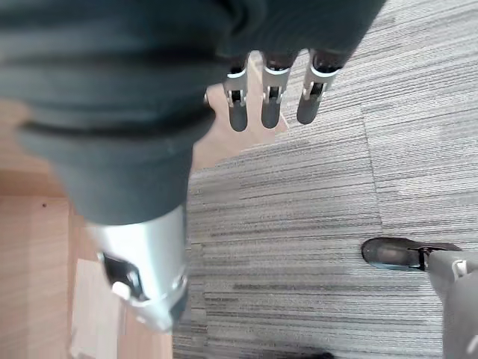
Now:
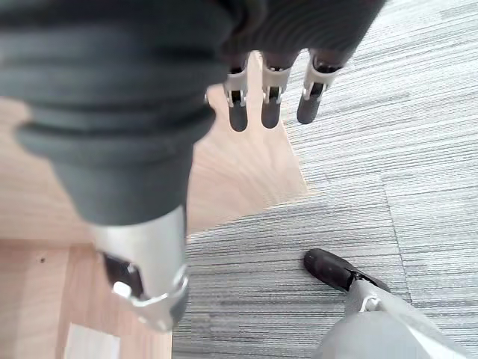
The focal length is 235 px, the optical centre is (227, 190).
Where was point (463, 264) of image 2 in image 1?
[433, 188]
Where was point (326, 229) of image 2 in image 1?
[306, 164]
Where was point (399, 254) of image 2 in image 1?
[374, 182]
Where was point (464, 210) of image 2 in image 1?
[440, 137]
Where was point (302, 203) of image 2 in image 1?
[285, 141]
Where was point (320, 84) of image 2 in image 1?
on the gripper
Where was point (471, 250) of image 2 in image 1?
[443, 175]
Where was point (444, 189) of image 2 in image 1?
[421, 118]
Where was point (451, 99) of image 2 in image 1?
[438, 23]
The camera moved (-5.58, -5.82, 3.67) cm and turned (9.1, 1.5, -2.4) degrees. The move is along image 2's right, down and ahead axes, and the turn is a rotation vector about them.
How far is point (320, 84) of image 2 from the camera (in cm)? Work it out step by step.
Match in image 1: it moves with the camera, so can't triangulate
Depth by eye: about 13.7 cm
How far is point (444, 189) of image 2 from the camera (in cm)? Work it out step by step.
Match in image 1: (421, 118)
Lens distortion: small
Corrected for the turn = (421, 118) rotated by (-9.1, -1.5, 2.4) degrees = (407, 166)
Parallax in x = 407 - 444 = -37 px
Pixels from centre = 407 - 227 = 180 px
Depth = (focal length * move right - pixels from centre * move ahead) / parallax = (235 * (-5.58) - 180 * 3.67) / (-37) = (-1311.3 - 660.6) / (-37) = -1971.9 / (-37) = 53.3 cm
